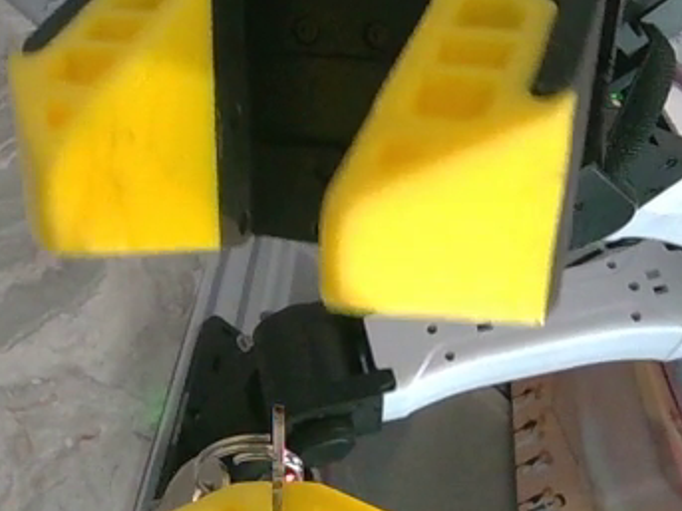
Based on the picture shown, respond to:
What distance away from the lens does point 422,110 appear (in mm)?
107

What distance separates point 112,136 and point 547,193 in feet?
0.213

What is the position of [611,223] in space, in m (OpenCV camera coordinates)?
(0.096, -0.012, 0.290)

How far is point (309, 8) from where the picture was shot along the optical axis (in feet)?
0.530

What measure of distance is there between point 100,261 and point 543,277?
18.73 inches

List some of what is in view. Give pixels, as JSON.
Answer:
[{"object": "thin silvery key", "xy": [277, 444]}]

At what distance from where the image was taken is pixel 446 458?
0.770 metres

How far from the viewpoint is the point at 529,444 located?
852 millimetres

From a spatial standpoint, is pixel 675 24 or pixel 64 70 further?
pixel 675 24

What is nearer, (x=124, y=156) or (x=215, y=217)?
(x=124, y=156)

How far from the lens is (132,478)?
472 millimetres

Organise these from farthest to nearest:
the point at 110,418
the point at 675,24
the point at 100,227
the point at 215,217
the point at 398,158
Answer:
1. the point at 110,418
2. the point at 675,24
3. the point at 215,217
4. the point at 100,227
5. the point at 398,158

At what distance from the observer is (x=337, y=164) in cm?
17.3

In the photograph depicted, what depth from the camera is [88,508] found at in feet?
1.436

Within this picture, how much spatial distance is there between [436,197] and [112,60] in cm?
6.2

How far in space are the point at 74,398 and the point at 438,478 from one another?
0.389 meters

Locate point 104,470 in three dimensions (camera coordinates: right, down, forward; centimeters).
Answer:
(-14.2, 12.9, 45.9)

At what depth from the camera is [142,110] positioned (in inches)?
4.98
